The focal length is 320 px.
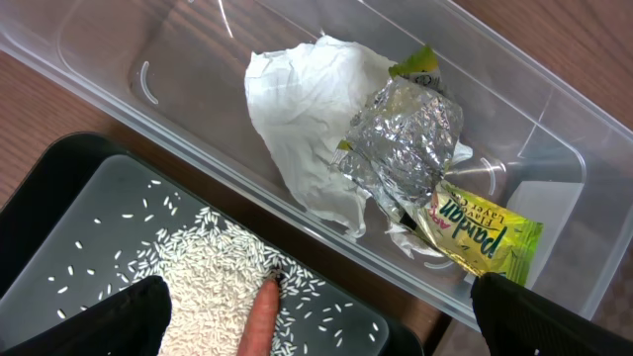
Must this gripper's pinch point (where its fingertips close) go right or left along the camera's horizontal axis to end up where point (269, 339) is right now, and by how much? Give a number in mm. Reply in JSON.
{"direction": "left", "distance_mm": 33}

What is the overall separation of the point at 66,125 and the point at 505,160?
1.088 ft

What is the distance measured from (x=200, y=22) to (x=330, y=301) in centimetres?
23.0

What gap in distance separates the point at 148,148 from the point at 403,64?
182 millimetres

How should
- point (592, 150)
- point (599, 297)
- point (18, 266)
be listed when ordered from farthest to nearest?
point (18, 266)
point (592, 150)
point (599, 297)

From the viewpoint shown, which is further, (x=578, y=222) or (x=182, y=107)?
(x=182, y=107)

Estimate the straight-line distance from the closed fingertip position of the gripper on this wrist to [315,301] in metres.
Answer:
0.16

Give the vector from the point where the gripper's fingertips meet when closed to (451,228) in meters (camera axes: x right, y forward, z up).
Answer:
(0.079, 0.094, 0.004)

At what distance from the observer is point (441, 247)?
177 mm

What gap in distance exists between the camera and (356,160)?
18.8 centimetres

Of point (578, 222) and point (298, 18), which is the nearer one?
point (578, 222)

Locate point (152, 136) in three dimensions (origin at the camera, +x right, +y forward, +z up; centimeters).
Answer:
(-11.9, 23.0, 3.0)

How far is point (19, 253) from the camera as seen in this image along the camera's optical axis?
0.675 ft

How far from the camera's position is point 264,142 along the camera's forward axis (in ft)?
0.79

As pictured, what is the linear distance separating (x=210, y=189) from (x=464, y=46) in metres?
0.19

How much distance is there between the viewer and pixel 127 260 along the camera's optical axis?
0.22m

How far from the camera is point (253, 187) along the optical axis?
0.24m

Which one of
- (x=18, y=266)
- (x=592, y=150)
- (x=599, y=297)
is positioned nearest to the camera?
(x=599, y=297)

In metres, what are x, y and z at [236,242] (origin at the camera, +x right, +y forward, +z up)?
(-0.059, 0.232, -0.046)

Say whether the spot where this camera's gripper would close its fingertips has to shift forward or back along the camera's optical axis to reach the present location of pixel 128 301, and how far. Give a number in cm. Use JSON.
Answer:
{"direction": "back", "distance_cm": 1.9}

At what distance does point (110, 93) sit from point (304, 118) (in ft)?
0.46

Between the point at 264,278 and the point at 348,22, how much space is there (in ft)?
0.68

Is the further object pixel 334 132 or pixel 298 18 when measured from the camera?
pixel 298 18

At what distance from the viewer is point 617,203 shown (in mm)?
178

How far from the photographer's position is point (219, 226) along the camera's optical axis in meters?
0.23

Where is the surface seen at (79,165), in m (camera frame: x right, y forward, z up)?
(-0.157, 0.209, 0.009)

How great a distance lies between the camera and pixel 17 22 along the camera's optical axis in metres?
0.22
